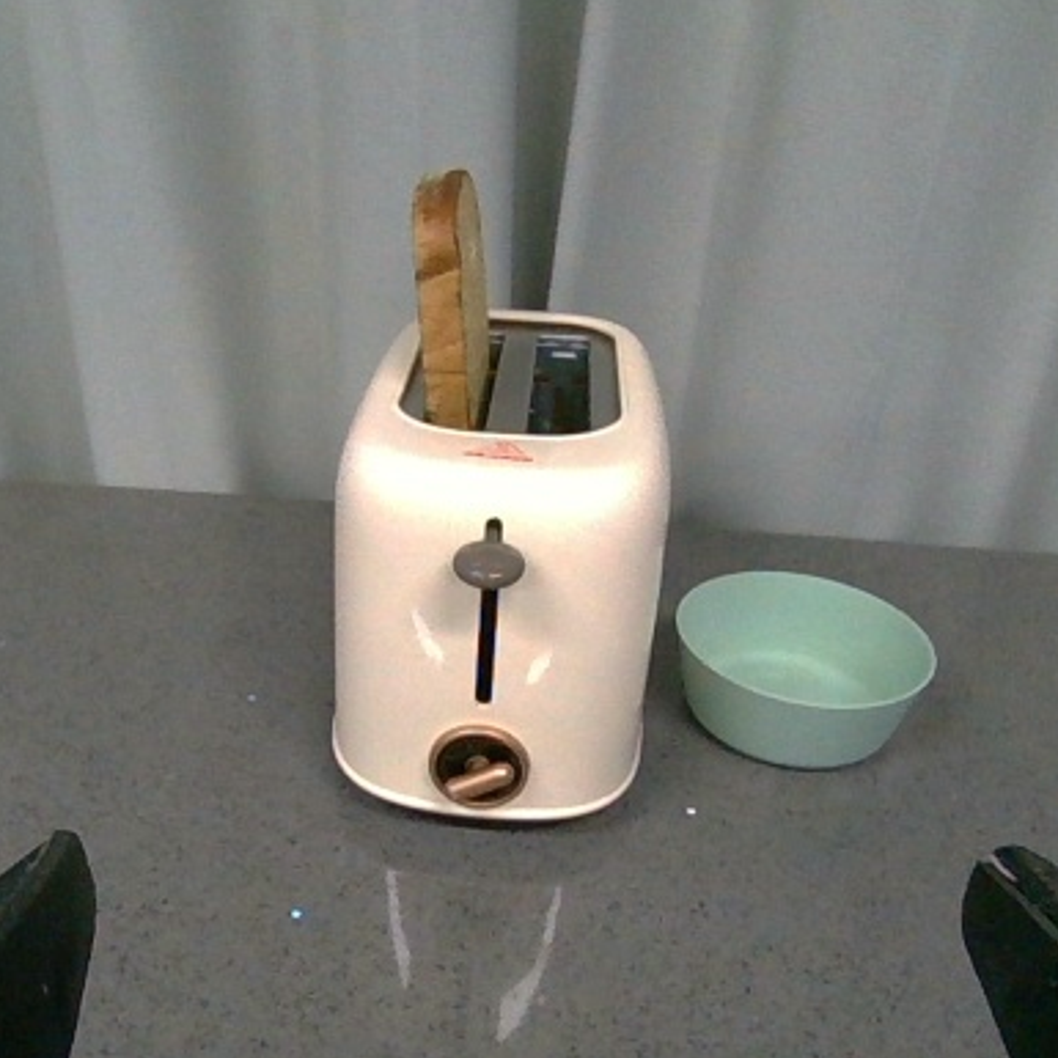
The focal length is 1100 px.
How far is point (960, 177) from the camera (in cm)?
59.4
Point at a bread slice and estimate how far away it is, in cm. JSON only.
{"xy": [443, 204], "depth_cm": 41.1}
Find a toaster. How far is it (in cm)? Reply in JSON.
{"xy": [498, 548], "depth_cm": 37.0}
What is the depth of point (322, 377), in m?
0.707
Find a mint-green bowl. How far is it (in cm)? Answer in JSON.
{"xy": [803, 671], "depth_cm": 57.1}
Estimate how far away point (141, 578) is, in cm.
65.4
